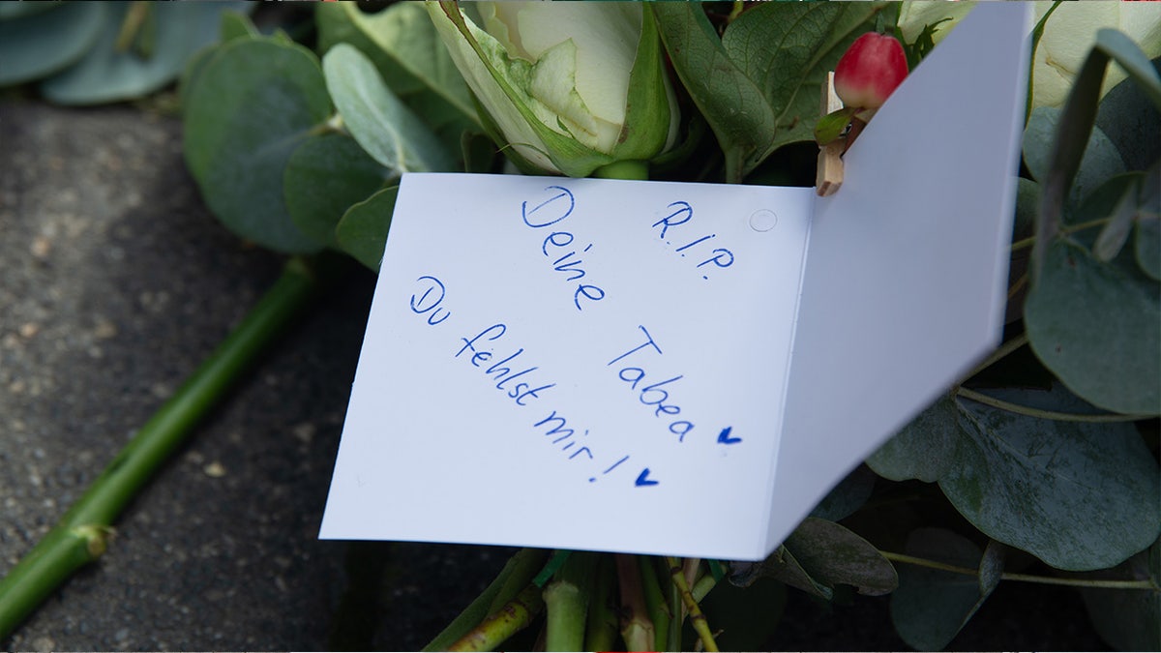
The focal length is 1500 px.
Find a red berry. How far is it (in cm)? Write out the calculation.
Location: (870, 71)
Edge pixels: (844, 104), (894, 38)
Apparent size = sqrt((894 - 844)^2 + (104 - 38)^2) = 83 px
True size: about 1.7 cm
Distance = focal length * true size / apparent size = 1500 * 1.7 / 83 = 30.7 cm
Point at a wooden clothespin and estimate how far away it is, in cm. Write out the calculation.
Location: (830, 149)
Edge pixels: (829, 194), (831, 71)
Apparent size = sqrt((831 - 829)^2 + (194 - 71)^2) = 123 px
True size: about 2.5 cm
Distance = focal length * true size / apparent size = 1500 * 2.5 / 123 = 30.5 cm
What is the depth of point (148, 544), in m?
0.389
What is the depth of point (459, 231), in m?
0.326
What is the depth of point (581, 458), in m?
0.298
